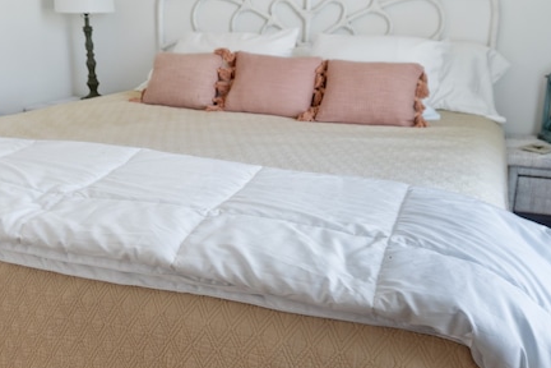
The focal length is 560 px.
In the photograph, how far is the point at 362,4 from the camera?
2745mm

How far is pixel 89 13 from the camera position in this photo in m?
3.16

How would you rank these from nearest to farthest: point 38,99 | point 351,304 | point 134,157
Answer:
point 351,304 → point 134,157 → point 38,99

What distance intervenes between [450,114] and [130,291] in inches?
71.2

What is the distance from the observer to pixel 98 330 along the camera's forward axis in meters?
0.98

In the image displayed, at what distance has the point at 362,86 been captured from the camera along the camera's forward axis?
220 cm

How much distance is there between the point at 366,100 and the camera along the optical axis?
217cm

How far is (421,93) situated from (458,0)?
0.67 metres

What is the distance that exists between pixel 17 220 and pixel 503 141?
185 centimetres

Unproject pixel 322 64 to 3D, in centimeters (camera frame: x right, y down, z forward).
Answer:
(20, -52, 242)

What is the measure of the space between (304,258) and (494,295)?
277 millimetres

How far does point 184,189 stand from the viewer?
1.16 meters

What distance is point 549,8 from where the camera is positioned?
8.18 ft

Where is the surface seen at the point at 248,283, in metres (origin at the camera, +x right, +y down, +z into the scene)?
(-0.04, 0.15, 0.87)

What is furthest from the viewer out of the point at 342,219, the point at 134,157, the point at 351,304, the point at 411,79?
the point at 411,79

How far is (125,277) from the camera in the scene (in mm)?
959

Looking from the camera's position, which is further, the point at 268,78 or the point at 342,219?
the point at 268,78

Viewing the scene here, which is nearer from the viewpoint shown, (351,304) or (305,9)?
(351,304)

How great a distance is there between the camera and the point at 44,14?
10.9 feet

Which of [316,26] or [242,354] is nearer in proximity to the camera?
[242,354]

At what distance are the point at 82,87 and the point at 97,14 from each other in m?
0.49

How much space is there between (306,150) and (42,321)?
95cm

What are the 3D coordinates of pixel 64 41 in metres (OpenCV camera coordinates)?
(-1.34, -0.91, 3.48)
